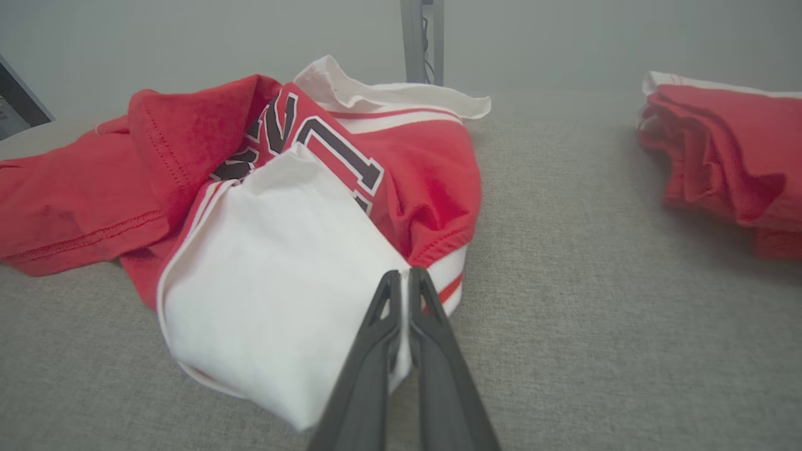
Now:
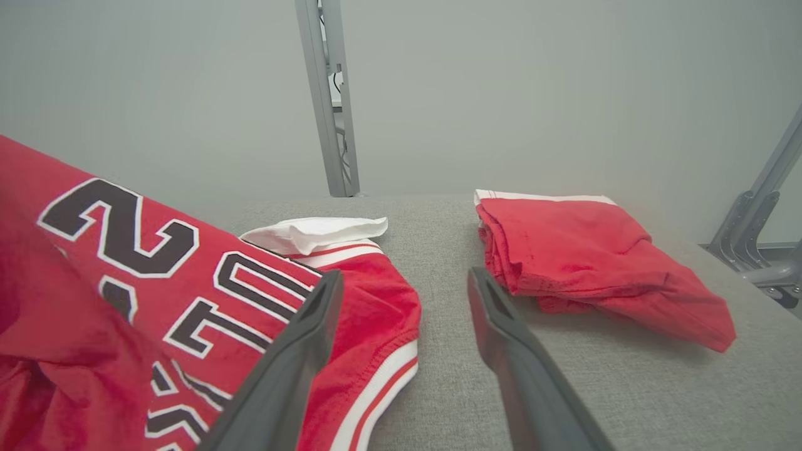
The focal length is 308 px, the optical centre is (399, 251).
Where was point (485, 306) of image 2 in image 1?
on the gripper
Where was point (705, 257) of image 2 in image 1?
out of view
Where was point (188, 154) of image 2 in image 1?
[257, 45]
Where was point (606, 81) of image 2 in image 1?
out of view
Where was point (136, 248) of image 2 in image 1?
moved
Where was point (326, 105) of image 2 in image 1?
out of view
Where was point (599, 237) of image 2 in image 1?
out of view
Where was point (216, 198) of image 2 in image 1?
hidden
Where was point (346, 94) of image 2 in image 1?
out of view
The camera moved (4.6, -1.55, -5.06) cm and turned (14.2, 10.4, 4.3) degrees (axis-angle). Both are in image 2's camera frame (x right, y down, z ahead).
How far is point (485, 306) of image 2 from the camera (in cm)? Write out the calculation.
Match in image 1: it moves with the camera, so can't triangulate
Estimated depth: about 8.7 cm
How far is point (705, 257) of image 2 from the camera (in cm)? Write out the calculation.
Match in image 1: out of view, so can't triangulate
Estimated depth: about 29.0 cm
